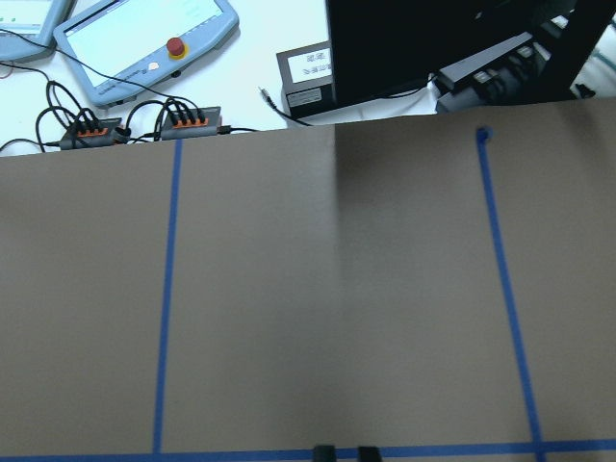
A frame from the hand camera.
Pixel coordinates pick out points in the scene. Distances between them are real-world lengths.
As the crow flies, the spot at pixel x=588, y=370 to the spot at pixel x=423, y=180 is 10.7 inches.
As the crow flies, the spot at pixel x=541, y=50 to the spot at pixel x=341, y=409 is 22.6 inches.
As the crow flies, the spot at pixel x=249, y=412 to the spot at pixel x=599, y=427 is 14.1 inches.
The estimated depth of the spot at pixel x=249, y=412 from the camera is 19.3 inches.
